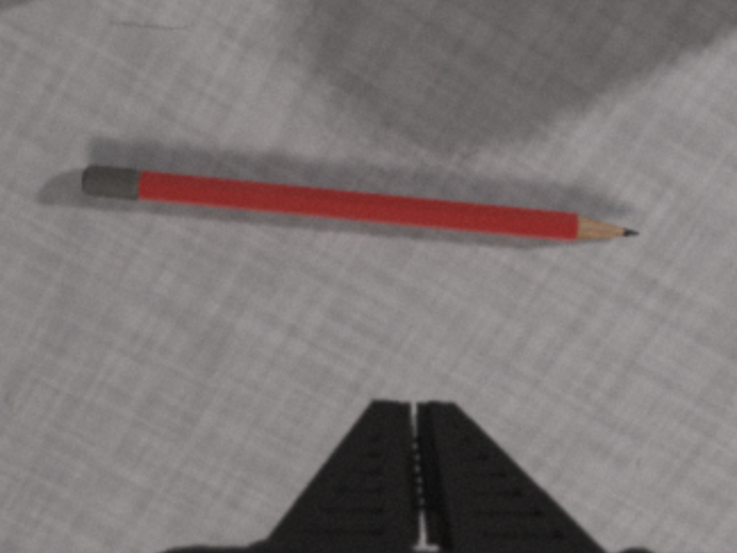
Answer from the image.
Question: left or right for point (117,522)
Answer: Left.

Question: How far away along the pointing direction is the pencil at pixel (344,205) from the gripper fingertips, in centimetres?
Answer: Approximately 11.2 centimetres.

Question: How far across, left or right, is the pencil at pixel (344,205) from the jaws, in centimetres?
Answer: Left by 1.2 centimetres.

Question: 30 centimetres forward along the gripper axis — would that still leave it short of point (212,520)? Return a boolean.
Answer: False

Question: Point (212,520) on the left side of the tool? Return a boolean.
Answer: True

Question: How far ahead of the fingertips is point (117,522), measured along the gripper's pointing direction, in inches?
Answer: Approximately 4.8 inches.

